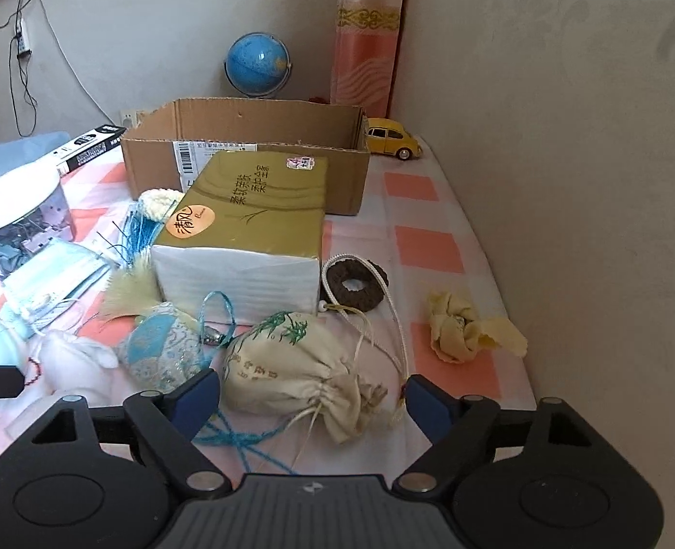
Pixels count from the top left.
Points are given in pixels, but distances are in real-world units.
How far does the point at [568, 78] sit from the point at [370, 338]? Around 226 millimetres.
What's the depth to the point at [568, 78]? Around 180 millimetres.
Between the point at [521, 244] and the point at [256, 318], which is at greater depth? The point at [521, 244].
For the point at [62, 73] and the point at [370, 338], how much farther from the camera is the first? Around 765 millimetres.
What's the camera depth reading for the point at [200, 329]? Around 186 millimetres.
Say how far the point at [256, 318] is from the point at [452, 109]. Around 367 millimetres.
